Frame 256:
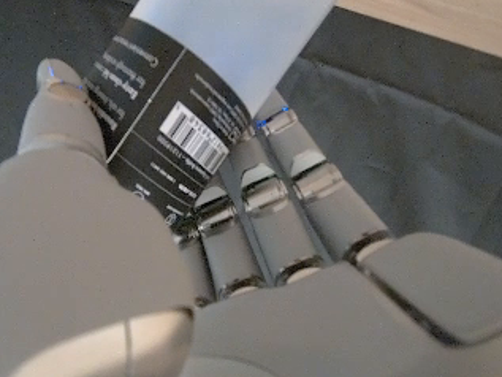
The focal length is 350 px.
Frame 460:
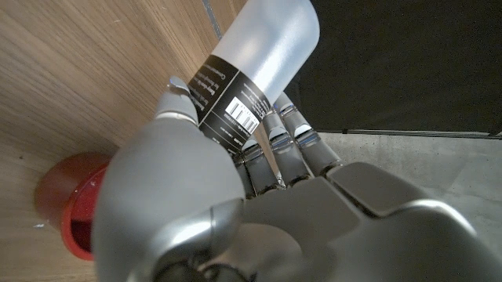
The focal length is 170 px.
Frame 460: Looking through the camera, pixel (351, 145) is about 41 inches away.
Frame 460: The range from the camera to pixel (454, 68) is 22 inches.
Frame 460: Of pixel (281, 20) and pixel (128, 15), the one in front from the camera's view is pixel (281, 20).
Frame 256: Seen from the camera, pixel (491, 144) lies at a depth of 20 inches.
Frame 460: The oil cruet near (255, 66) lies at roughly 4 inches from the camera.
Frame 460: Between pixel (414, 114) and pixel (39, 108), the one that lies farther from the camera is pixel (414, 114).
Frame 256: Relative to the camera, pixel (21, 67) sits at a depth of 28 inches.
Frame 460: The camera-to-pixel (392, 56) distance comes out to 23 inches.
